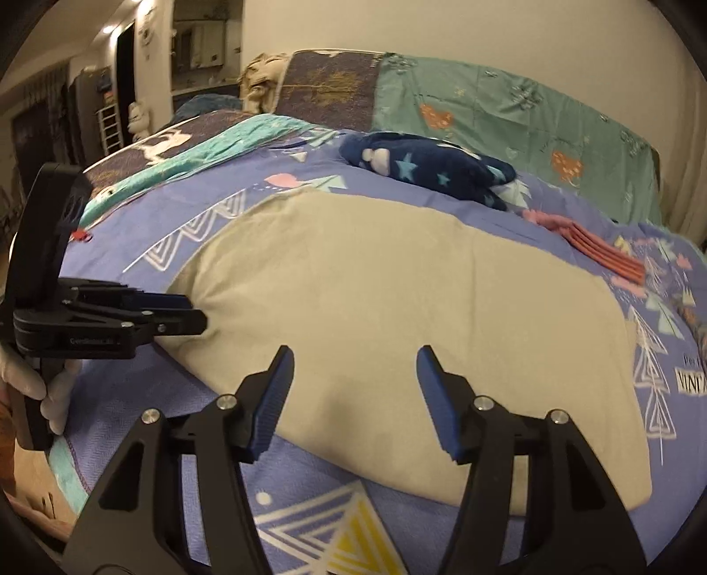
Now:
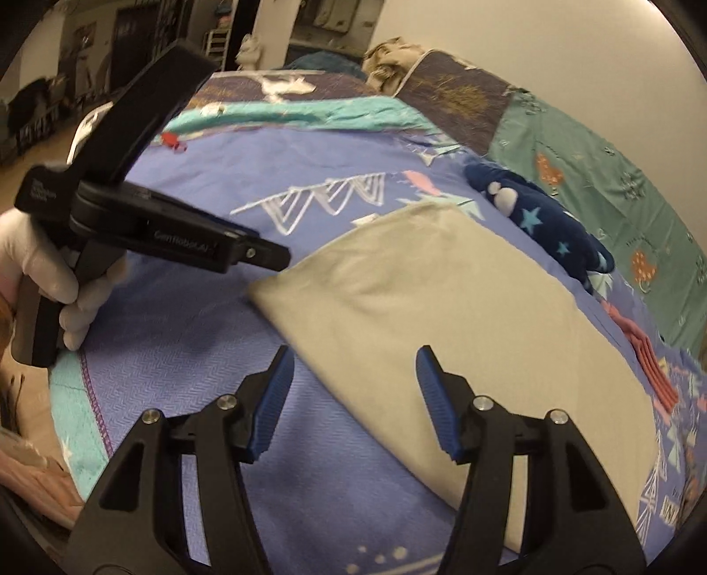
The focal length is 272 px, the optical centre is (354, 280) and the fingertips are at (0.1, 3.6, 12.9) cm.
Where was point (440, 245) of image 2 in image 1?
[279, 228]
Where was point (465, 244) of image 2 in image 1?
[310, 217]
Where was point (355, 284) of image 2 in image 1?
[205, 291]
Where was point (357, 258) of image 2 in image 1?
[203, 271]
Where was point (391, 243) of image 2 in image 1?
[231, 246]
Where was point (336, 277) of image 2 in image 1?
[193, 293]
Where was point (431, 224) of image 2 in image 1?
[273, 214]
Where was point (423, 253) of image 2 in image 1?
[260, 242]
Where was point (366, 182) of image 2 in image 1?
[227, 203]
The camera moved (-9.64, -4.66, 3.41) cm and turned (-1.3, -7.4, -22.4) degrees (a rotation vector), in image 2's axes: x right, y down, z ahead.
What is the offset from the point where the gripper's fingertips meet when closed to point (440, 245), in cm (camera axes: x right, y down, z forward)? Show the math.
Same point in image 1: (279, 228)
Lens distortion: small
Without the rotation = (279, 228) rotated by (1.3, 7.4, 22.4) degrees = (340, 205)
Shift in x = 340 - 440 = -100 px
Pixels from centre = 340 - 354 = -14 px
Depth = (focal length · move right - pixels from centre · move ahead) / shift = (272 · (-9.64) - (-14) · 3.41) / (-100) = (-2622.08 - (-47.74)) / (-100) = -2574.34 / (-100) = 25.7 cm
Right of the camera ≈ 8.5 cm
Down from the camera ≈ -3.4 cm
From the fingertips = (right, down, depth) - fingertips = (8.5, -3.4, 25.7) - (0.1, 3.6, 12.9) = (8.4, -7.0, 12.8) cm
Is that point where the fingertips would close? no
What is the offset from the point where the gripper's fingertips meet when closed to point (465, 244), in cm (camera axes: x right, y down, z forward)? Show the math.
Same point in image 1: (310, 217)
Lens distortion: too large to triangulate
Estimated depth ≈ 27.0 cm
Right of the camera ≈ 11.9 cm
Down from the camera ≈ -3.7 cm
From the fingertips = (right, down, depth) - fingertips = (11.9, -3.7, 27.0) - (0.1, 3.6, 12.9) = (11.8, -7.3, 14.1) cm
Is that point where the fingertips would close? no
